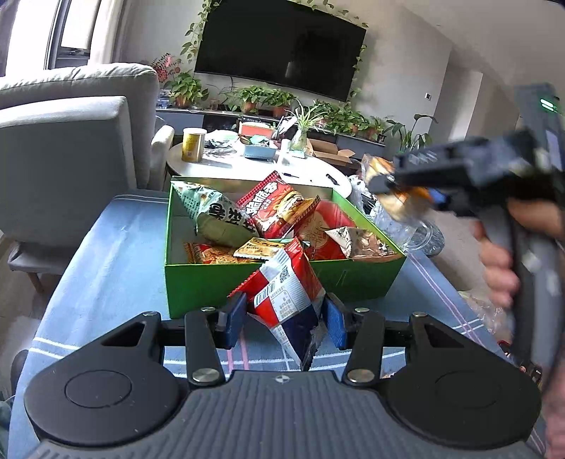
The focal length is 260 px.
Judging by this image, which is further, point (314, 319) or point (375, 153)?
point (375, 153)

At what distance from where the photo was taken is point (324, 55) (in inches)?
87.33

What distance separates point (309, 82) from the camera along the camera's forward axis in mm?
2360

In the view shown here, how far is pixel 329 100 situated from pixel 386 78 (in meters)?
0.832

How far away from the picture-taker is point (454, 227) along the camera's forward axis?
2542 millimetres

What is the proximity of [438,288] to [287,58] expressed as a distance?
100.37 inches

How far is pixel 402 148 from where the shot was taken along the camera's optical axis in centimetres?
288.8

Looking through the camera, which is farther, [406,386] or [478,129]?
[478,129]

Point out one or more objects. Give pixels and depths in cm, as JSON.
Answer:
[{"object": "red-and-white packet", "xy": [286, 297], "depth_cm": 13.0}, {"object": "table", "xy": [105, 261], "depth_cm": 27.5}]

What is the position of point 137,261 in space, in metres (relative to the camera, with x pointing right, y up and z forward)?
(-0.180, -0.030, 0.293)

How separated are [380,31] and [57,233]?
3323 mm

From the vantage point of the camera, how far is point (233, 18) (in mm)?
1780

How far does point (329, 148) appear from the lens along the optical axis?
2504mm

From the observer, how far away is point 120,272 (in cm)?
26.9

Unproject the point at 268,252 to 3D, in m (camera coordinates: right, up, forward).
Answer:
(-0.013, -0.014, 0.254)

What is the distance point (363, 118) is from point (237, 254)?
283.6 centimetres

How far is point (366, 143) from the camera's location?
8.804ft

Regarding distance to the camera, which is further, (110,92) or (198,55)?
(198,55)
